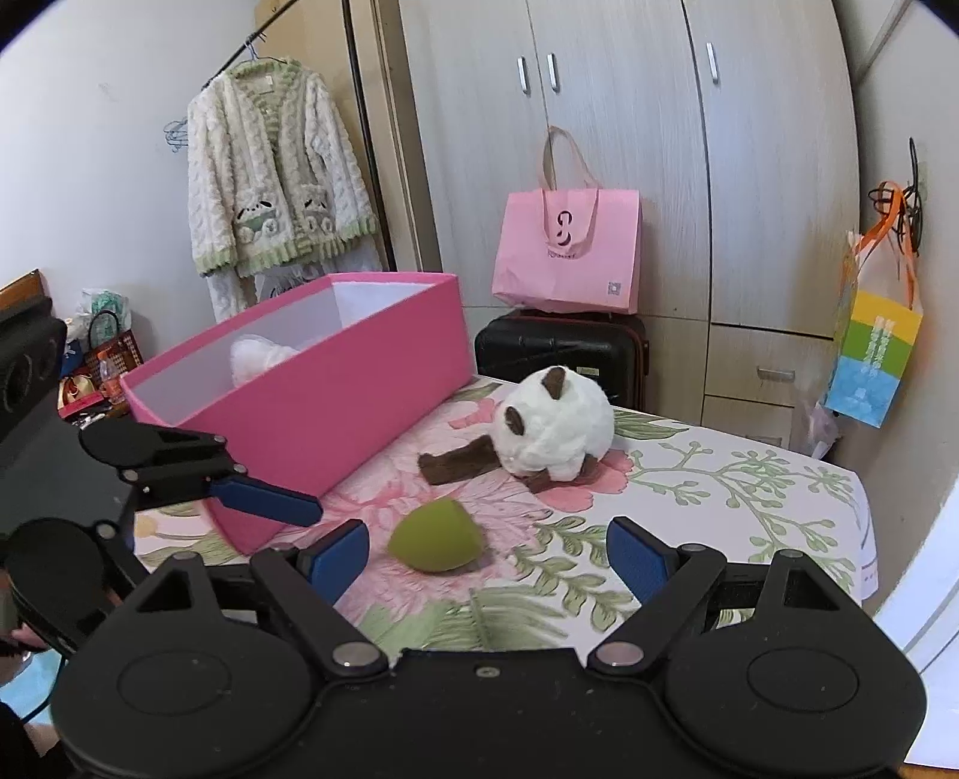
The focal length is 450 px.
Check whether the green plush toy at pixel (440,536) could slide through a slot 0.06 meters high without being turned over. yes
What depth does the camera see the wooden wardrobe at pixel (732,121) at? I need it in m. Close to 0.647 meters.
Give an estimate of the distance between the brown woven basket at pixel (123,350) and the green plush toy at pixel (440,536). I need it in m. I get 1.502 meters.
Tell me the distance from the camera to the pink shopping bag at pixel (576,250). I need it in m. Close to 0.854 meters.
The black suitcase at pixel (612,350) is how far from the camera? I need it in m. 0.842 meters, roughly.
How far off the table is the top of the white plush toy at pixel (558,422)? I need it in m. Its top is 0.072 meters up.
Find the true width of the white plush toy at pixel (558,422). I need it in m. 0.082 meters
